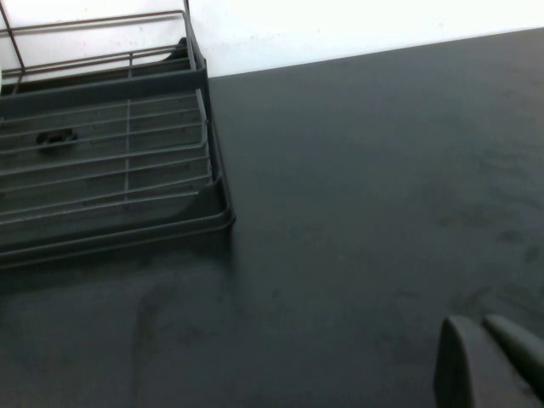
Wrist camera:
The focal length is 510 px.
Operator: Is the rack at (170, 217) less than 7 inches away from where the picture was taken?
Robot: no
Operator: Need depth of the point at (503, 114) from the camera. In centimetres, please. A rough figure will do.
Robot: I'd say 54 centimetres.
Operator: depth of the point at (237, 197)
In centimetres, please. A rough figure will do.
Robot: That's 45 centimetres.
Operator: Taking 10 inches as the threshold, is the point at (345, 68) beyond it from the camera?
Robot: yes
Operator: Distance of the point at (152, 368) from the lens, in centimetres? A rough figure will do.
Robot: 33 centimetres from the camera.
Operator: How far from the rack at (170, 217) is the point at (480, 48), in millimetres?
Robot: About 480 millimetres, straight-line.
